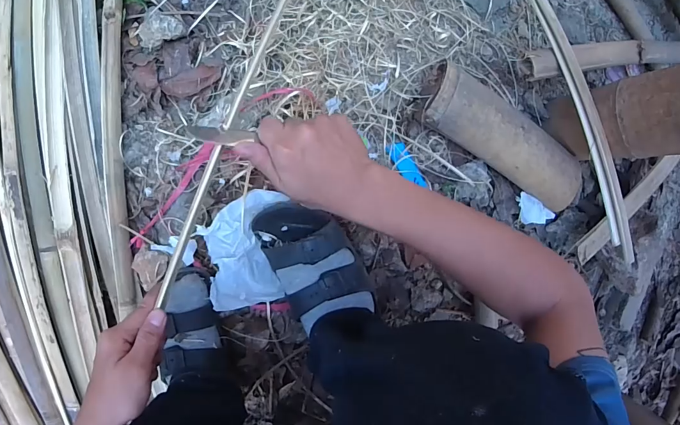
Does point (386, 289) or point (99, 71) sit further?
point (386, 289)

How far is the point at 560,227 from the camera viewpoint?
1.913 ft

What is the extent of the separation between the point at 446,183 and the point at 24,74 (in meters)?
0.593

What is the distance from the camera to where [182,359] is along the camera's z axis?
43.8 cm

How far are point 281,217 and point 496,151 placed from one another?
0.967ft

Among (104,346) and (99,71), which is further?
(99,71)

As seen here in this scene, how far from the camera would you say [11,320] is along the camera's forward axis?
37.8 cm

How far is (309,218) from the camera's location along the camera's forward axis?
19.61 inches

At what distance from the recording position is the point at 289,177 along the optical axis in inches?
13.97

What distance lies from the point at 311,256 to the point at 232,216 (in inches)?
4.28

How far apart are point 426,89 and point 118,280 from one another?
0.497 m

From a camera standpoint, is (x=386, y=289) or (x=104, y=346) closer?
(x=104, y=346)

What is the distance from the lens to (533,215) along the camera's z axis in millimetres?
558

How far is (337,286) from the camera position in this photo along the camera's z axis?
0.461m

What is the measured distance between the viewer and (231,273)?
0.473m

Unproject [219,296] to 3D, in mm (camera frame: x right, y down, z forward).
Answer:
(-146, 106, 465)

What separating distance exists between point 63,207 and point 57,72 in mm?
181

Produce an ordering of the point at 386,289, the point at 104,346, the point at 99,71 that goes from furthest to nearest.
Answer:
1. the point at 386,289
2. the point at 99,71
3. the point at 104,346

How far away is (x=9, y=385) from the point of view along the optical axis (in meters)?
0.382

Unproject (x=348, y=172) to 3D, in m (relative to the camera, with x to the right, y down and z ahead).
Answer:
(0.008, -0.036, 0.357)

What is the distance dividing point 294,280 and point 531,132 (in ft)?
1.205

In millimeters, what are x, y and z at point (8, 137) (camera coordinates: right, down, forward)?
(-399, -95, 350)

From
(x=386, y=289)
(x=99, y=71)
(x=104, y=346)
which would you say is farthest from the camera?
(x=386, y=289)
